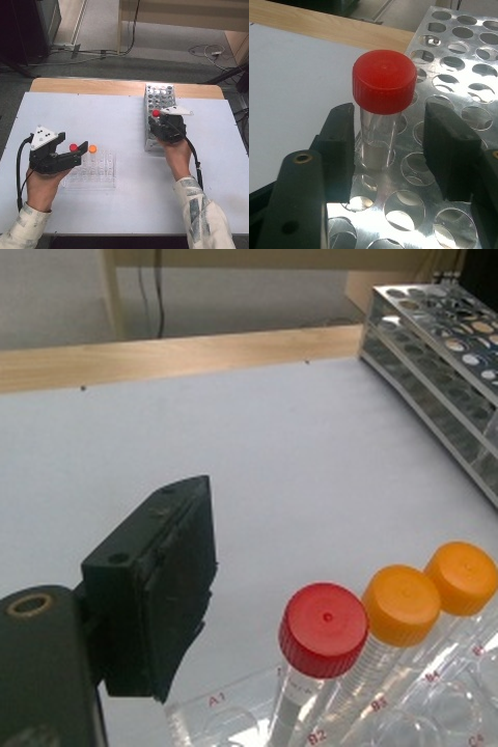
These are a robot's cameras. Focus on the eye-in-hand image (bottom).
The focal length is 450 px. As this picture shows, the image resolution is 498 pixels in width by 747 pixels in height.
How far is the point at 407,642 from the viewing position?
11.7cm

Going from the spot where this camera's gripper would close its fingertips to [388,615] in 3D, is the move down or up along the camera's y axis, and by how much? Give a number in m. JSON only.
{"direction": "down", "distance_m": 0.029}

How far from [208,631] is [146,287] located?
6.641 ft

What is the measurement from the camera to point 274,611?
0.25 meters

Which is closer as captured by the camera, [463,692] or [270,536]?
[463,692]

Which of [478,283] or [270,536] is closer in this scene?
[270,536]

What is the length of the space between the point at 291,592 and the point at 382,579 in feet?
0.47

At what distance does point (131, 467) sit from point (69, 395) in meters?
0.10

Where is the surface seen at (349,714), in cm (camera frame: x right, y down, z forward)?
(3.4, 7.3, 14.7)

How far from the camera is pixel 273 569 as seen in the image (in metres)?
0.27

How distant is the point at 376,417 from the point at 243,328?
69.49 inches

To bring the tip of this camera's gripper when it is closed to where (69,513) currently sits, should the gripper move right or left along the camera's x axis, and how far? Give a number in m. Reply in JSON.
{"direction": "left", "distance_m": 0.134}

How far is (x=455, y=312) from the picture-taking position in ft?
1.23

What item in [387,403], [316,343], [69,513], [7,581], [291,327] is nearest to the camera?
[7,581]

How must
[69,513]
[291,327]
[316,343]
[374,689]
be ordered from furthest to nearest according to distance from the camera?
[291,327] > [316,343] > [69,513] > [374,689]

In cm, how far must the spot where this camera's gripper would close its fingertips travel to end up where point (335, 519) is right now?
19.3

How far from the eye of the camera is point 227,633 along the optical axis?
240 millimetres

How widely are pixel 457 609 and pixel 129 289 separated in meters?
2.10

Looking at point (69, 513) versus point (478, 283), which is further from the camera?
point (478, 283)

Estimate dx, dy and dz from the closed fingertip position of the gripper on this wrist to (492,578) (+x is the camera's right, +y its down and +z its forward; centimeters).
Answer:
(4.4, 2.2, 1.5)

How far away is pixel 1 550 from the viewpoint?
27.1 cm

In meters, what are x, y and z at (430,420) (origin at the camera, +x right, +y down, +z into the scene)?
(0.151, -0.065, 0.358)

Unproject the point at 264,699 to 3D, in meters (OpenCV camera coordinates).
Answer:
(0.008, 0.096, 0.214)

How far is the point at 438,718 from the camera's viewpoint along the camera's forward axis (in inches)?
8.15

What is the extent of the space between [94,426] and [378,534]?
0.22 m

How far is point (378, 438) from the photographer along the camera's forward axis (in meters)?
0.36

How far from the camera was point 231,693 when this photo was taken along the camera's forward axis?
0.22 metres
